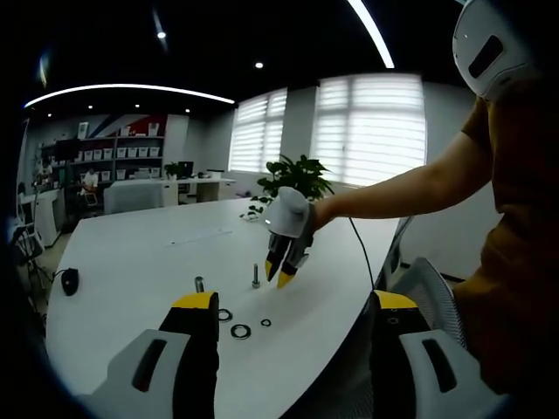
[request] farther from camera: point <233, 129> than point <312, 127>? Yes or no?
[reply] Yes
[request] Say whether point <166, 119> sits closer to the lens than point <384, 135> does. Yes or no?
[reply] No
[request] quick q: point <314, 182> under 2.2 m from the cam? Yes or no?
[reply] Yes
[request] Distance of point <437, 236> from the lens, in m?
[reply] 1.63 m
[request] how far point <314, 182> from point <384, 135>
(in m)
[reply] 1.68 m
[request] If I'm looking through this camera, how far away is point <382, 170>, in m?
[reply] 2.12 m
